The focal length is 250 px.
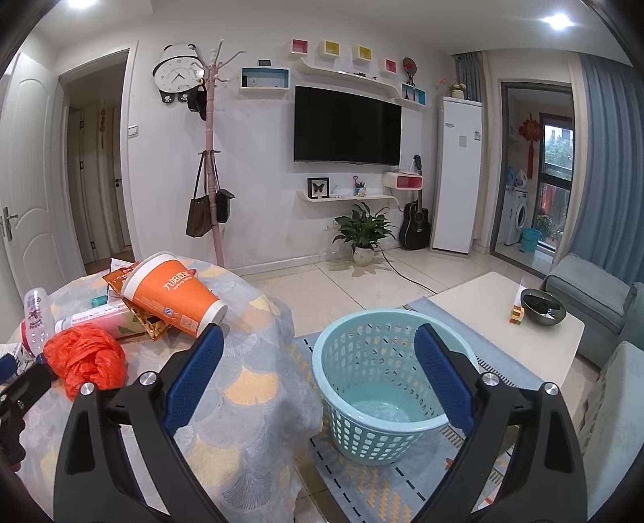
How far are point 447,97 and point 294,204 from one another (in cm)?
197.6

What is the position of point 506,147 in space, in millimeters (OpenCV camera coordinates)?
(2189, -1345, 2079)

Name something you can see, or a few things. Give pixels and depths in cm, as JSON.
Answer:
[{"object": "pale blue basket", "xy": [378, 406], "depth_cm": 48.9}]

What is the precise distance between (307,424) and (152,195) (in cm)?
186.1

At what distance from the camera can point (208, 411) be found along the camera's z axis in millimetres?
178

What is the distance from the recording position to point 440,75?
2080mm

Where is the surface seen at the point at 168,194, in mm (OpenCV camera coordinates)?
(-1126, -490, 1521)

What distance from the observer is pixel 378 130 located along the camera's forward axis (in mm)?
1995

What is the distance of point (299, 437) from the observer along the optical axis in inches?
9.18

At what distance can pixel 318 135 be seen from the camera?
1.793m

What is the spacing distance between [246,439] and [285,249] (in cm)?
196.9

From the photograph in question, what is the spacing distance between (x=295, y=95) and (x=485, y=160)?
6.909 feet

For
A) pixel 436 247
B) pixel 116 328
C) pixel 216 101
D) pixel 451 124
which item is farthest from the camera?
pixel 436 247

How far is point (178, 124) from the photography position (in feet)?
4.450

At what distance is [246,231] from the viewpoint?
6.224 feet

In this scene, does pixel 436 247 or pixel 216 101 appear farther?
pixel 436 247

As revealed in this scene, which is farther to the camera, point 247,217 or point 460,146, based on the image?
point 460,146

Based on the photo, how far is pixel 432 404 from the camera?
38.6 centimetres
